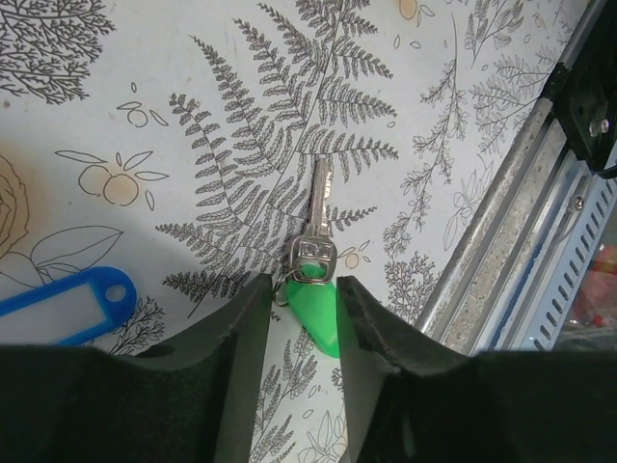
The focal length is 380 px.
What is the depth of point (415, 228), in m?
0.193
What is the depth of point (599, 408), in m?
0.031
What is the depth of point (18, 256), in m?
0.110
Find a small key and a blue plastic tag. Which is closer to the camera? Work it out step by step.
Small key: pixel (313, 250), depth ≈ 15.1 cm
Blue plastic tag: pixel (87, 304), depth ≈ 11.9 cm
Depths: 11.9 < 15.1
Closer: blue plastic tag
